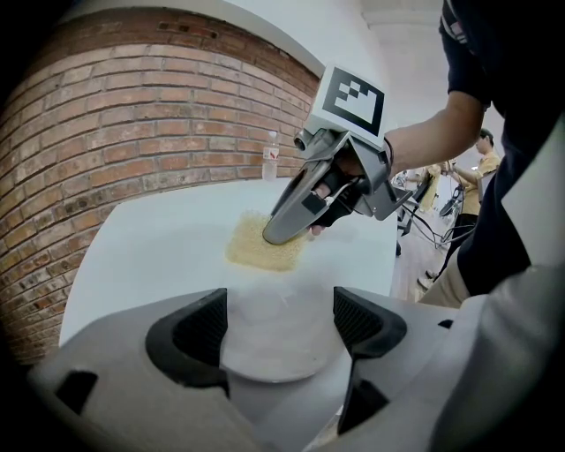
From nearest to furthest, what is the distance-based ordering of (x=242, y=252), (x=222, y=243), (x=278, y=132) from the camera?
1. (x=242, y=252)
2. (x=222, y=243)
3. (x=278, y=132)

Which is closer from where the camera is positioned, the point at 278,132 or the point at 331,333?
the point at 331,333

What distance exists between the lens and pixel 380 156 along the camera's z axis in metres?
0.09

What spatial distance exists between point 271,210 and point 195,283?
22.1 centimetres

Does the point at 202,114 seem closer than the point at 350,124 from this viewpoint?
No

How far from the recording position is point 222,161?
48.6 centimetres

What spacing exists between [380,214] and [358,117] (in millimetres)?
105

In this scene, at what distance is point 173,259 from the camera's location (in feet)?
0.45

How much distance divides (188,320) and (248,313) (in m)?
0.07

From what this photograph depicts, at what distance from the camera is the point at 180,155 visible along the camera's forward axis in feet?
1.20

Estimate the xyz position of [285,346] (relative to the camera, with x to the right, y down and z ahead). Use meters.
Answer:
(0.002, 0.090, 0.078)

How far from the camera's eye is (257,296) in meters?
0.12

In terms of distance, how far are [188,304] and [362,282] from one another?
0.17 m

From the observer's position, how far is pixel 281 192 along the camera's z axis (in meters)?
0.46

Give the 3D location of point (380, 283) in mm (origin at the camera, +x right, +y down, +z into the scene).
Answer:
(123, 74, 138)

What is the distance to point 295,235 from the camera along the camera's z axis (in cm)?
15.4

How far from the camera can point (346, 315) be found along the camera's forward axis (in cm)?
6.9
